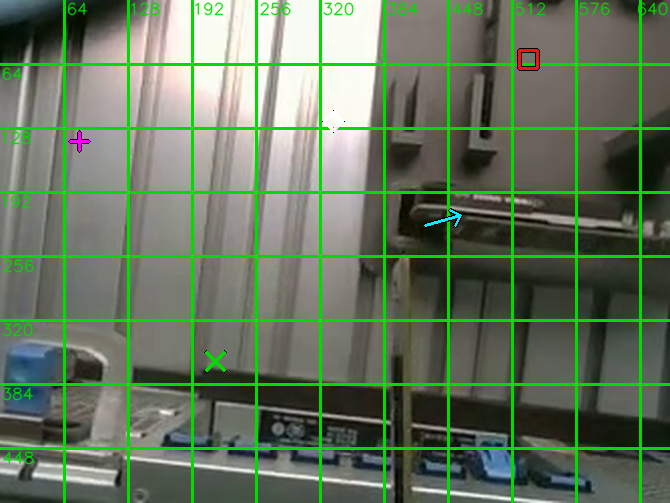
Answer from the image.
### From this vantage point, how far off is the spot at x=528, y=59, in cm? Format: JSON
{"answer_cm": 39.6}

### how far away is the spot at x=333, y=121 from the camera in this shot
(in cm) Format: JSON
{"answer_cm": 40.0}

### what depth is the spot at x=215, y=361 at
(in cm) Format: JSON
{"answer_cm": 39.1}

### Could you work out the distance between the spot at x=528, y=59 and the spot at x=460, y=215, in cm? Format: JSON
{"answer_cm": 11.8}

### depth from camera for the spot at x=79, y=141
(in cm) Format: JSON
{"answer_cm": 39.9}

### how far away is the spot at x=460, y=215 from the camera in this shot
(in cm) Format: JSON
{"answer_cm": 32.0}

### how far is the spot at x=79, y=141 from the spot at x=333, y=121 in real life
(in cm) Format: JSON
{"answer_cm": 12.6}

